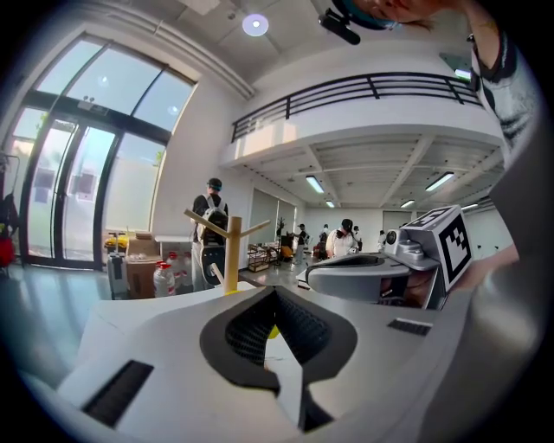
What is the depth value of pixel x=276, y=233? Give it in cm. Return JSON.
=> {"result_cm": 498.3}
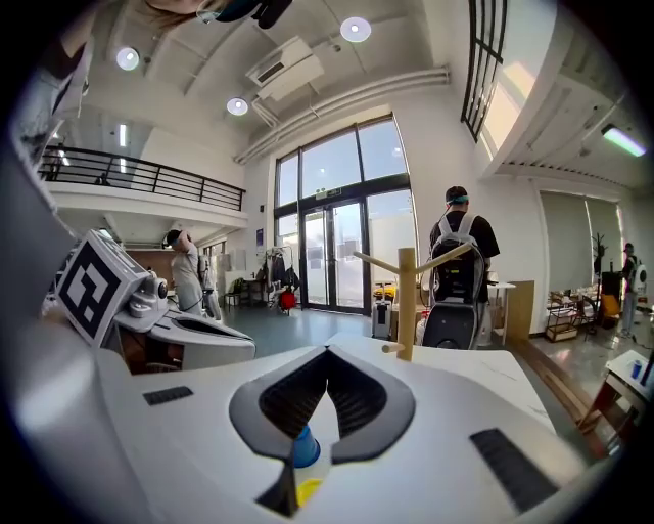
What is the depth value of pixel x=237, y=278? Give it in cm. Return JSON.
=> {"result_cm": 403.1}
